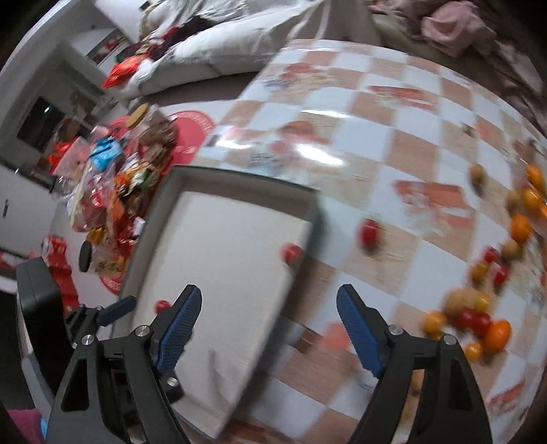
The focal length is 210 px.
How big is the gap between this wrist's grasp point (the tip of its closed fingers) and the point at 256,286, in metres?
0.082

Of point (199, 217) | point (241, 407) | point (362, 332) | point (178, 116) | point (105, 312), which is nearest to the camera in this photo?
point (362, 332)

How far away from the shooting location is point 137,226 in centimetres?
51.4

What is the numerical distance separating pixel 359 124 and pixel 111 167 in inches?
29.70

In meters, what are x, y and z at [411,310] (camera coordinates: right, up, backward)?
(0.133, -0.072, -0.153)

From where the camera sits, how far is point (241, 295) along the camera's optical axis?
0.692 feet

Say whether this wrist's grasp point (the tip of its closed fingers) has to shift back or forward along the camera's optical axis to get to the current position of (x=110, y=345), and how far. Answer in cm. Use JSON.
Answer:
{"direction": "back", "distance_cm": 6.7}

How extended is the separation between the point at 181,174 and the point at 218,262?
0.140 m

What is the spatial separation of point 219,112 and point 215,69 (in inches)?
12.90

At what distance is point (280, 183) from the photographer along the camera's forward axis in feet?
0.657

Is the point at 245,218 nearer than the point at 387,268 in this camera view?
No

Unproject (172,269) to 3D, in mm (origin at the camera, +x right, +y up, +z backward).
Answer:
(-125, -46, -250)

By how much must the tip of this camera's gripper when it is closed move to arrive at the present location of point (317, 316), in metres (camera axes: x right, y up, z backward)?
(0.045, -0.041, -0.054)

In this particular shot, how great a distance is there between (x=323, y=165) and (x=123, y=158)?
2.562ft

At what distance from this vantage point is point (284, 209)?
0.731 ft

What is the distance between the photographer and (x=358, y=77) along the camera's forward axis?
9.69 inches

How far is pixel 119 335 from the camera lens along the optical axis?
9.15 inches

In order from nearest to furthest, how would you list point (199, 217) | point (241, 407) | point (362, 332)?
1. point (362, 332)
2. point (241, 407)
3. point (199, 217)

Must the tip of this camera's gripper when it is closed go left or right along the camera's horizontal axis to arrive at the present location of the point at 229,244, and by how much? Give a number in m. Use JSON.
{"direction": "left", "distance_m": 0.044}

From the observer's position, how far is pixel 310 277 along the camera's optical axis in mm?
197

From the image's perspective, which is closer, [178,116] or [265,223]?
[265,223]

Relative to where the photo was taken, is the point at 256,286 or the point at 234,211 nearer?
the point at 256,286

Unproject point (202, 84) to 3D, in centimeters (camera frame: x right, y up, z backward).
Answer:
(-55.5, 126.3, -139.5)

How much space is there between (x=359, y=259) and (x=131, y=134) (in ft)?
2.541

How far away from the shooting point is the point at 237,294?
213 mm

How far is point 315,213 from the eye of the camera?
8.34 inches

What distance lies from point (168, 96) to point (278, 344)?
225.8 cm
